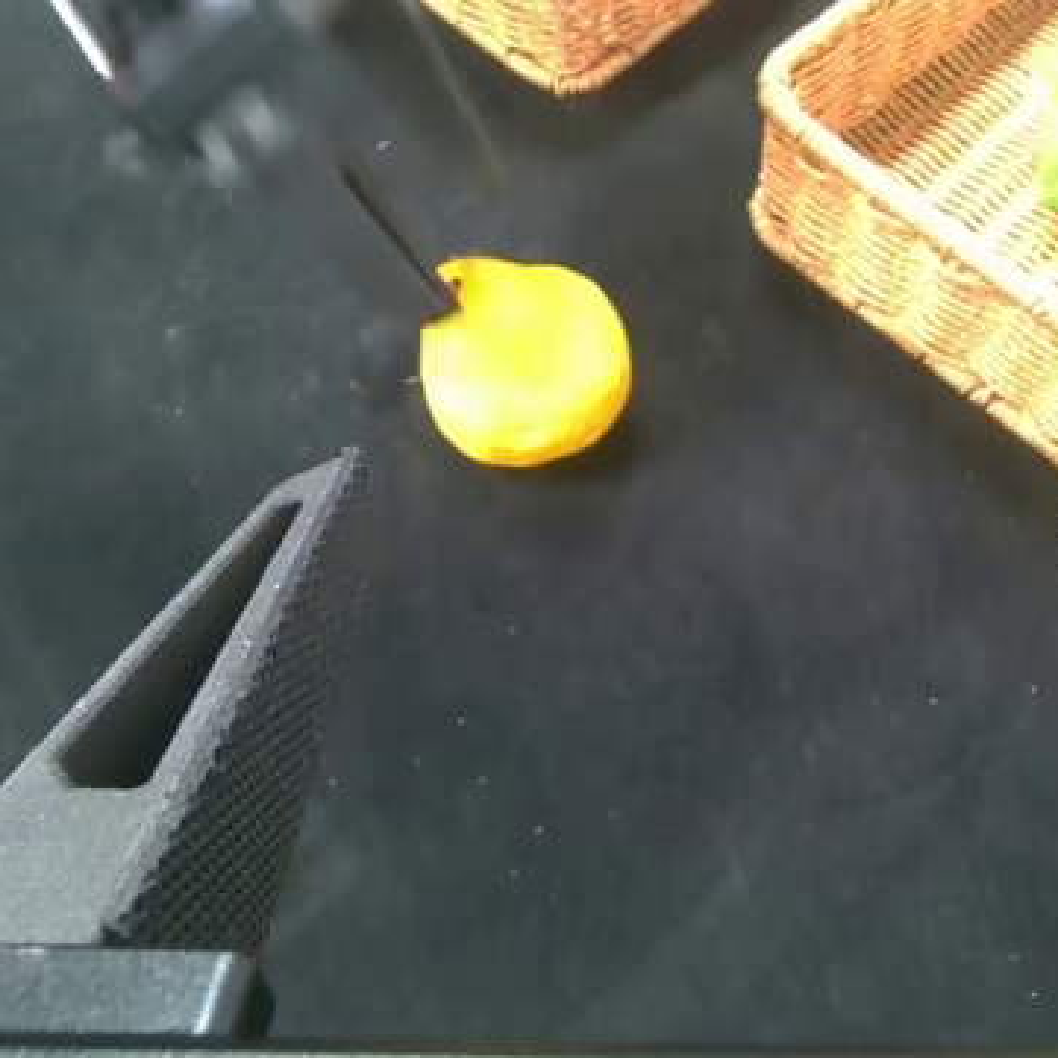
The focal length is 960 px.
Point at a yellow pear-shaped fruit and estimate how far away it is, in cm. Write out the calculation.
Pixel: (521, 360)
Endpoints: (418, 361), (630, 361)
Size in pixels = 630 - 418 = 212 px
Real size: about 7.2 cm
Depth = focal length * real size / size in pixels = 960 * 7.2 / 212 = 32.6 cm
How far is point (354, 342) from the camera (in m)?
0.383
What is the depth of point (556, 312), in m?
0.326
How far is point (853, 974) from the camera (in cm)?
28.5
